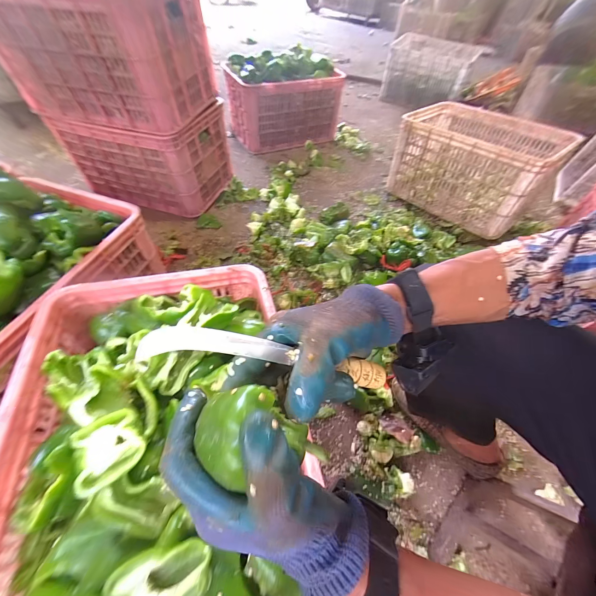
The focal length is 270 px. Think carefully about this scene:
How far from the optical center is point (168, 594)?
0.235 metres

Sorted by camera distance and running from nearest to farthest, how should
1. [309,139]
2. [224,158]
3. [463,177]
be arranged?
[463,177] < [224,158] < [309,139]

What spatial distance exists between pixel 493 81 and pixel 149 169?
2371 millimetres

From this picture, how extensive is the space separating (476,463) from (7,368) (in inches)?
34.05

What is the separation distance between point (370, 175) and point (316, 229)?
545mm

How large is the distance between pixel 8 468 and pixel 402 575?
1.391ft

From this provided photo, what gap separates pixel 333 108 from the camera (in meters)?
1.382

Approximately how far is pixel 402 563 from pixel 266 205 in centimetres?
111.1

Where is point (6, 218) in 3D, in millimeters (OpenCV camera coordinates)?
(-482, -131, 438)

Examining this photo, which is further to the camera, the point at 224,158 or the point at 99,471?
the point at 224,158

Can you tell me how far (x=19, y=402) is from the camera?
337 mm

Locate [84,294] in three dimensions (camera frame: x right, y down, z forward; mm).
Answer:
(-362, -7, 451)

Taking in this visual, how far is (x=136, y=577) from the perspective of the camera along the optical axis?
235 millimetres

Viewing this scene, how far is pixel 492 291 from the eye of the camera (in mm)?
264

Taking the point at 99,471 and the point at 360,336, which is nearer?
the point at 360,336

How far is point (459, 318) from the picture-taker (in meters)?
0.270

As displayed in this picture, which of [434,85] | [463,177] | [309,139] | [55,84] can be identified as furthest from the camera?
[434,85]

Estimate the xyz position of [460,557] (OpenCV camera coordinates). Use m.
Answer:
(0.303, 0.485, 0.496)

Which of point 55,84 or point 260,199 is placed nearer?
point 55,84

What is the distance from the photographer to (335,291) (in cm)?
81.1

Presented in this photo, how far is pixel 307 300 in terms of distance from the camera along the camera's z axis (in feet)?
2.563

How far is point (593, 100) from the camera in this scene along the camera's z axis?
1.414 metres

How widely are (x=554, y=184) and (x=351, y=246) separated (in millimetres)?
1140
